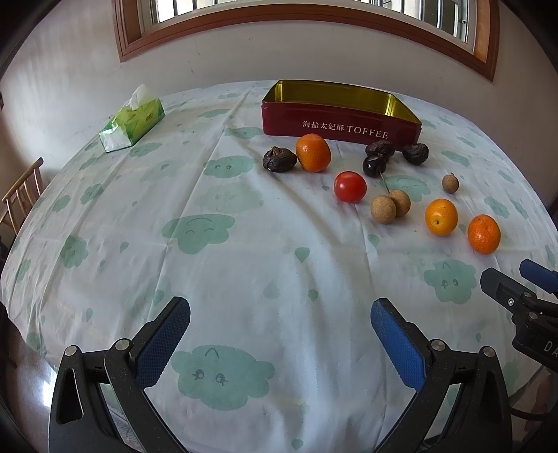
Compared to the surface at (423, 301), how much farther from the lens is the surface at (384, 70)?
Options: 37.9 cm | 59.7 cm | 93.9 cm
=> 37.9 cm
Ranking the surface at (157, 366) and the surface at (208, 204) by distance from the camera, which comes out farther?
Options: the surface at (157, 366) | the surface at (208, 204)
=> the surface at (208, 204)
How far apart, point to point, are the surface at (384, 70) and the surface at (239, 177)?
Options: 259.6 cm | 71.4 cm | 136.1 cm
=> 71.4 cm
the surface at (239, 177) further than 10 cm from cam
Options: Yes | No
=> Yes
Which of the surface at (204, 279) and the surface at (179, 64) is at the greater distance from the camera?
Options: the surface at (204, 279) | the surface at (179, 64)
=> the surface at (179, 64)
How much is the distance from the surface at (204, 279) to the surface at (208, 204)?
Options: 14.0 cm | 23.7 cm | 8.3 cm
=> 8.3 cm
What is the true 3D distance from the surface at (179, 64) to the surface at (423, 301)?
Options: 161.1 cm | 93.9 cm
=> 93.9 cm
